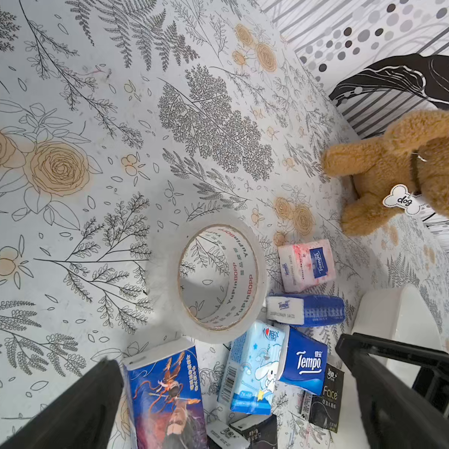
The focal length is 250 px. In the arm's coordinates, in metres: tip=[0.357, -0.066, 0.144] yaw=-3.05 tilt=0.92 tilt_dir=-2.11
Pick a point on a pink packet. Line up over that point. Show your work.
Pink packet: pixel (306, 259)
Going straight down, the gripper lands at: (128, 327)
Gap right in the image ~ 0.187 m
Gap up in the image ~ 0.058 m
Image right, in the arm's axes = (cos(yaw), sin(yaw)) = (cos(-3.05), sin(-3.05)) = (-0.996, -0.091)
Image up, in the arm's axes = (-sin(yaw), cos(yaw)) = (0.091, -0.996)
Move = gap right * image right + gap up * image up = 0.187 * (-0.996, -0.091) + 0.058 * (0.091, -0.996) = (-0.181, -0.075) m
Goal = tip + move = (0.357, -0.066) + (-0.181, -0.075) = (0.176, -0.141) m
Length of the move = sqrt((-0.181)**2 + (-0.075)**2) = 0.196 m
Already lined up (within 0.02 m)? 0.196 >= 0.02, so no
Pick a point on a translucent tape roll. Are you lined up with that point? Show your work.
Translucent tape roll: pixel (206, 273)
Going straight down, the gripper lands at: (128, 327)
Gap right in the image ~ 0.070 m
Gap up in the image ~ 0.041 m
Image right, in the arm's axes = (cos(yaw), sin(yaw)) = (cos(-3.05), sin(-3.05)) = (-0.996, -0.091)
Image up, in the arm's axes = (-sin(yaw), cos(yaw)) = (0.091, -0.996)
Move = gap right * image right + gap up * image up = 0.070 * (-0.996, -0.091) + 0.041 * (0.091, -0.996) = (-0.066, -0.047) m
Goal = tip + move = (0.357, -0.066) + (-0.066, -0.047) = (0.291, -0.113) m
Length of the move = sqrt((-0.066)**2 + (-0.047)**2) = 0.081 m
Lined up (within 0.02 m)? 0.081 >= 0.02, so no
